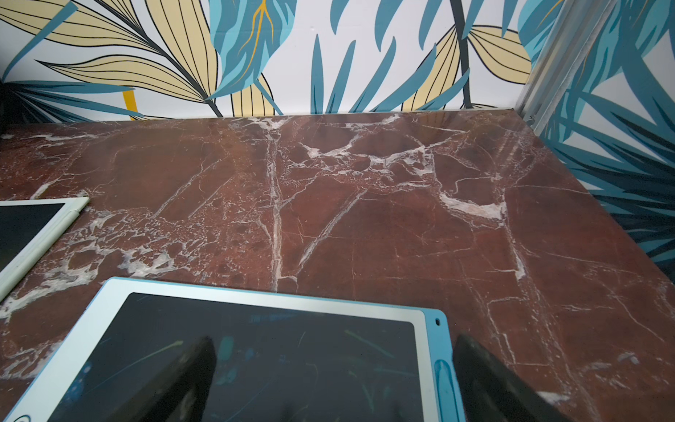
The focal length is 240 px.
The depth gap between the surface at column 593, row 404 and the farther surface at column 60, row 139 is 21.8cm.
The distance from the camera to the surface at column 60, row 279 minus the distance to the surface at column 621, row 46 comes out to -7.3cm.
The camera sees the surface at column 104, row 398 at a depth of 15.9cm.
